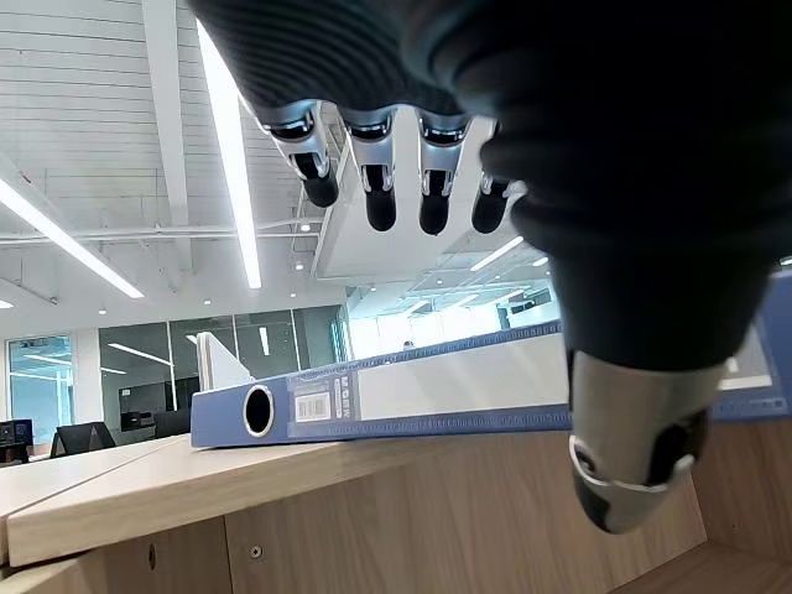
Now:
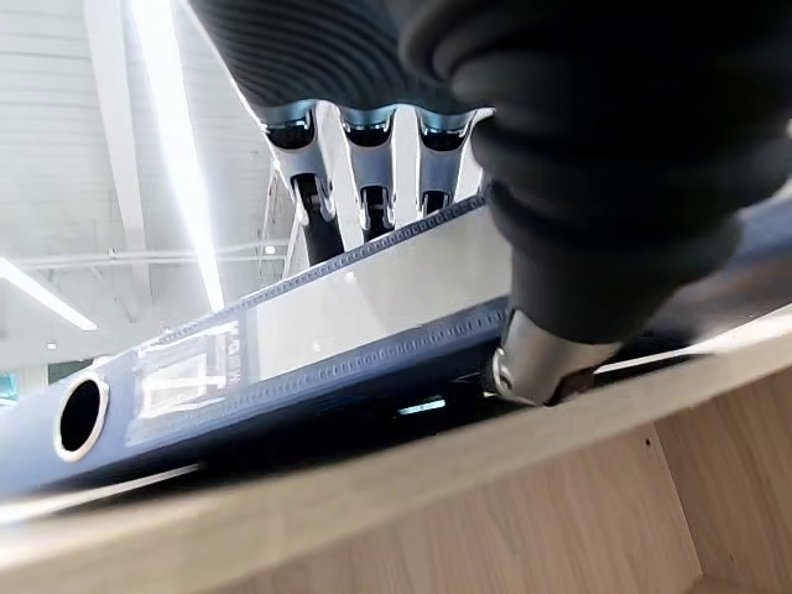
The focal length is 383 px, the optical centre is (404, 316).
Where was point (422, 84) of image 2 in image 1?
on the gripper
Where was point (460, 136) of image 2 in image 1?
on the gripper
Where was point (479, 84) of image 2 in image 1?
on the gripper
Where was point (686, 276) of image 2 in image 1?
on the gripper
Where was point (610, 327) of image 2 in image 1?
on the gripper
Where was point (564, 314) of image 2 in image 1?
on the gripper
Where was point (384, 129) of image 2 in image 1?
on the gripper
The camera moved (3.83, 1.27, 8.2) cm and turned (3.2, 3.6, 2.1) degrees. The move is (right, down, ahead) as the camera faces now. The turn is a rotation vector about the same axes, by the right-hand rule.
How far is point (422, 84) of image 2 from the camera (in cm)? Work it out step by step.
Same point in image 1: it moves with the camera, so can't triangulate
Depth: about 8.4 cm
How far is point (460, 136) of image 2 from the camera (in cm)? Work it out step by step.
Same point in image 1: it moves with the camera, so can't triangulate
Depth: about 13.3 cm
